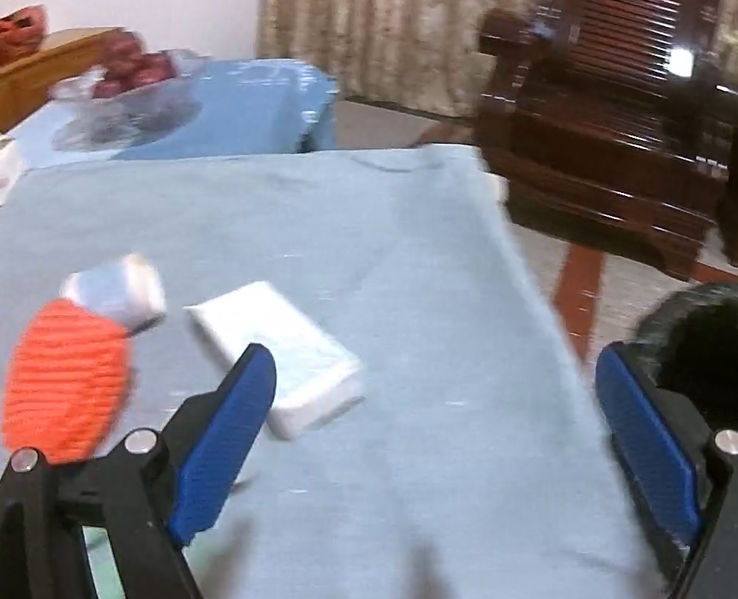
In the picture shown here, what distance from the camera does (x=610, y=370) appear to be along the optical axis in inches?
3.96

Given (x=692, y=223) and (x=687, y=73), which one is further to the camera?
(x=687, y=73)

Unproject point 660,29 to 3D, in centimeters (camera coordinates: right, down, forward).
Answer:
(107.3, -99.1, 123.4)

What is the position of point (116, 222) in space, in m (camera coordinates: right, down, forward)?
(-0.263, -0.068, 0.417)

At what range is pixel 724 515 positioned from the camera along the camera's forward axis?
49mm

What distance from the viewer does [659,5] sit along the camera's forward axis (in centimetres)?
119.7

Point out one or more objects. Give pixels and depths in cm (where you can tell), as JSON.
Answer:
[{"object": "fruit bowl", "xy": [132, 93], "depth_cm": 50.3}, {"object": "toppled paper cup", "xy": [117, 290], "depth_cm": 28.9}, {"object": "blue tablecloth", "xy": [359, 235], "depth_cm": 40.5}, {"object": "white tissue pack", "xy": [277, 357]}]

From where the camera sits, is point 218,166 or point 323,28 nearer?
point 218,166

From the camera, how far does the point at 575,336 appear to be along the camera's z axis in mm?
1007

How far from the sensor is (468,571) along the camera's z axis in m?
0.197

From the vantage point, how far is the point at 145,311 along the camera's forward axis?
30.5 cm

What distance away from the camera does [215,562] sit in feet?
0.652

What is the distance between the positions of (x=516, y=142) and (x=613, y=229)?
46.7 centimetres

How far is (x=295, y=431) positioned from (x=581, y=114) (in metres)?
1.342

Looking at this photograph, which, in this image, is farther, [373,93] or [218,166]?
[373,93]

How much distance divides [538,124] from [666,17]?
833mm

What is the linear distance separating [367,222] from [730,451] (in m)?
0.379

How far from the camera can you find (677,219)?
42.15 inches
